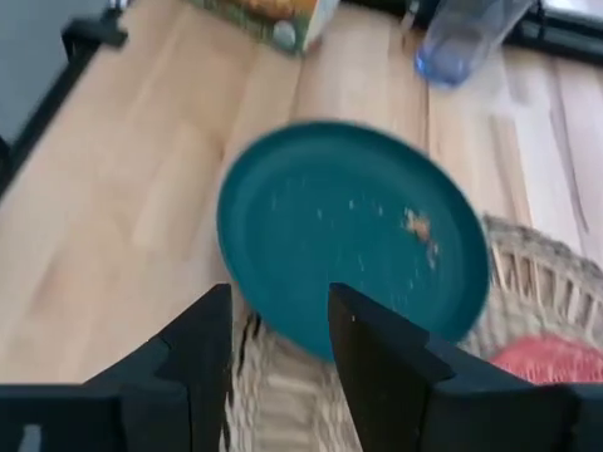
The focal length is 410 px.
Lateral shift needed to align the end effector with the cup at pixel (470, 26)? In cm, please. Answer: right by 20.2 centimetres
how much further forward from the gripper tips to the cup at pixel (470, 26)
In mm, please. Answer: 332 millimetres
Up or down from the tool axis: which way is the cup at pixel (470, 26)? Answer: up
